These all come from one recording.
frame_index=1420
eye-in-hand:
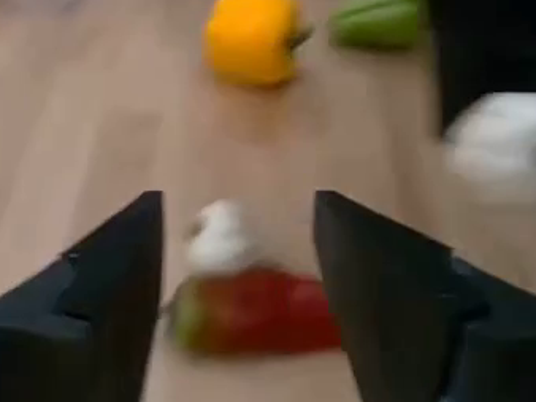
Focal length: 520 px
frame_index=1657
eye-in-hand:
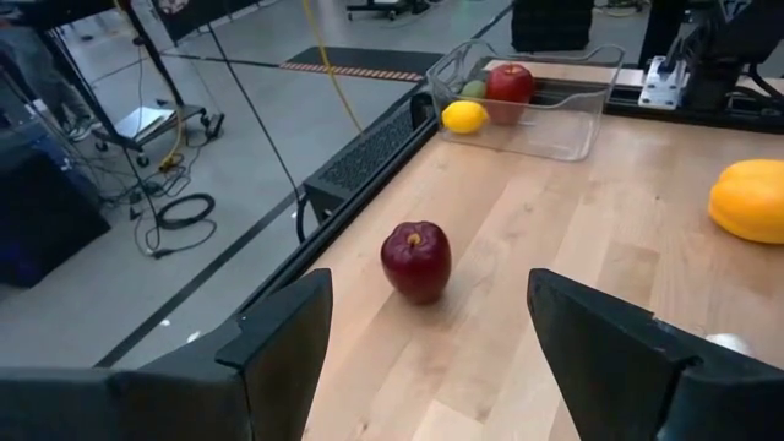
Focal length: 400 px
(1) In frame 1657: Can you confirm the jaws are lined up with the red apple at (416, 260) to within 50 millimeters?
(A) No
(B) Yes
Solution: (A)
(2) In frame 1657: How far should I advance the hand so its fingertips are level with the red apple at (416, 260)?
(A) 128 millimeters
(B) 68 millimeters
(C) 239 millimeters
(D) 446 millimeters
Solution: (C)
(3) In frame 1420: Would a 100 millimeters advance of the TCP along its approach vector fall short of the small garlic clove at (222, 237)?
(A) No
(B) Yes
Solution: (B)
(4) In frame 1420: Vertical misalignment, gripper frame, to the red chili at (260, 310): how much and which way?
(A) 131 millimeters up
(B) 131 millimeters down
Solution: (B)
